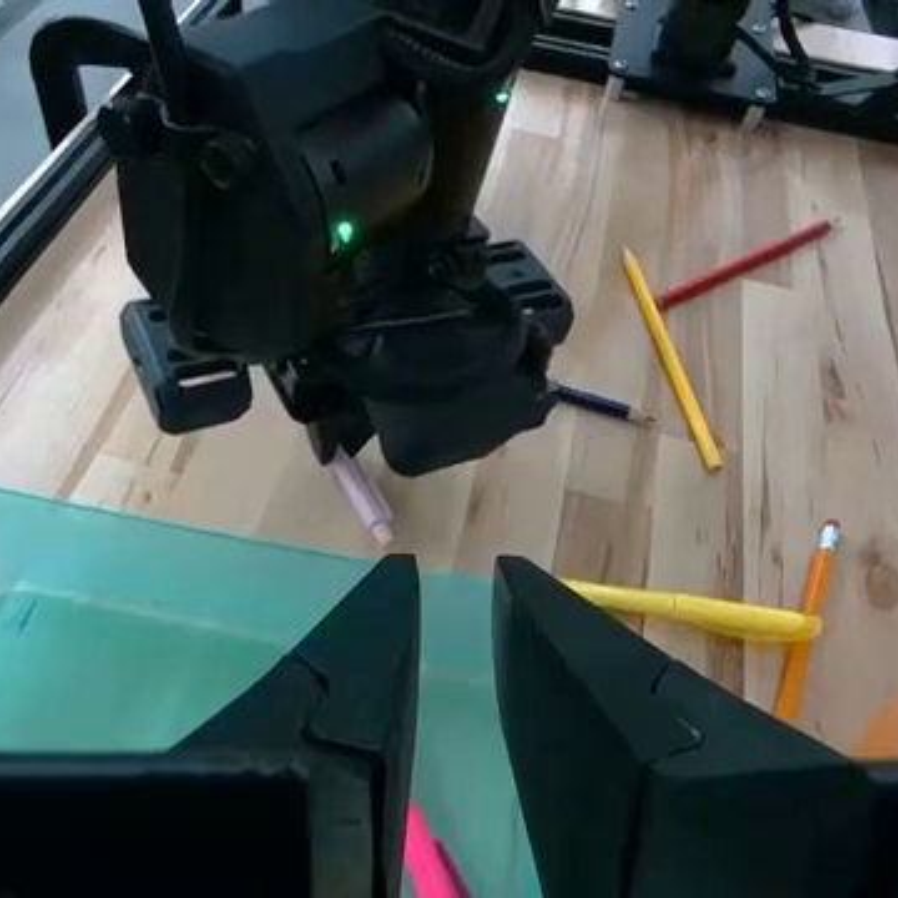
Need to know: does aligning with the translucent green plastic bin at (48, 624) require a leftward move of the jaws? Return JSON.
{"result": true}

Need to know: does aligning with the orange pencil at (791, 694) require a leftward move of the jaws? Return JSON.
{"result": false}

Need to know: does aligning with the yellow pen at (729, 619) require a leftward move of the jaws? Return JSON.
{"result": false}

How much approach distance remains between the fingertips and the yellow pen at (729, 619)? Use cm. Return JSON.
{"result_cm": 20.4}

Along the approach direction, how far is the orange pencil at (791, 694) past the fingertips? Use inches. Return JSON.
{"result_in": 7.3}

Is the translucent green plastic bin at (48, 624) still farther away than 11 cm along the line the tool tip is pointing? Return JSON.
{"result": true}

